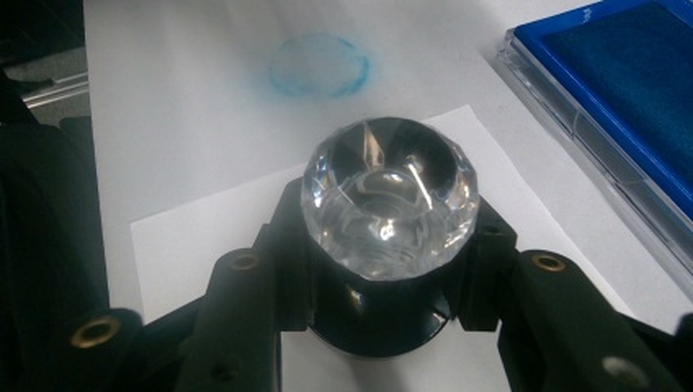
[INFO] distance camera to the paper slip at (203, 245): 12.8 cm
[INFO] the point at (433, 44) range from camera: 17.7 cm
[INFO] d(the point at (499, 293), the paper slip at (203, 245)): 9.9 cm
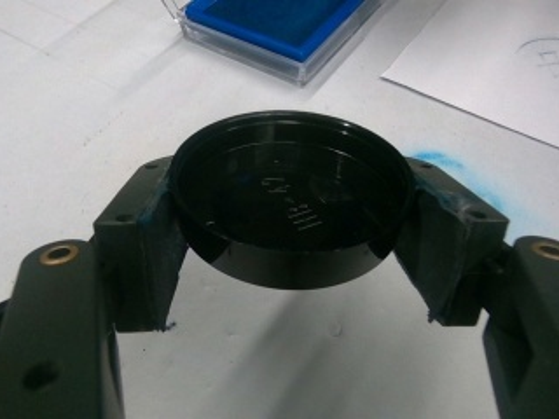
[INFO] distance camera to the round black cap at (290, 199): 9.1 cm
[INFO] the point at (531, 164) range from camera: 16.1 cm
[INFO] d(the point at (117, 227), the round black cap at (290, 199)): 4.0 cm
